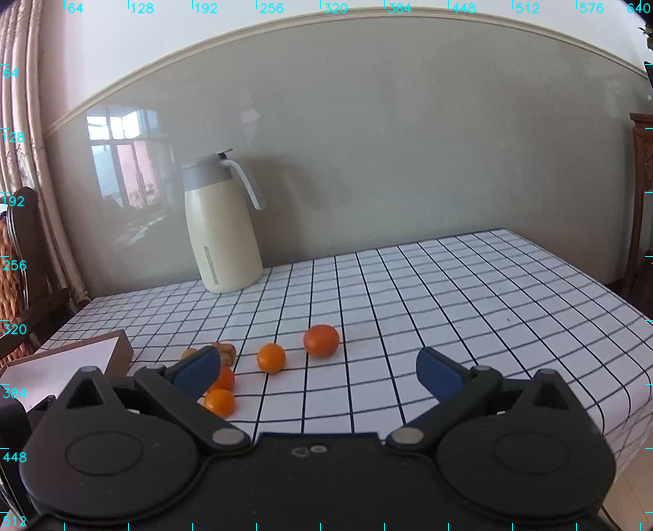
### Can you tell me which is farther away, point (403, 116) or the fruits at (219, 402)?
point (403, 116)

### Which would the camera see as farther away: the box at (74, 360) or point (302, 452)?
box at (74, 360)

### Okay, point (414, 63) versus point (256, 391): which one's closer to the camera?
point (256, 391)

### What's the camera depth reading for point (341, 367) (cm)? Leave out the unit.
34.1

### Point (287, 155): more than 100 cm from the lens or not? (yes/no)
No.

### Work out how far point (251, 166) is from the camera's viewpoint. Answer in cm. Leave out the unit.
63.6

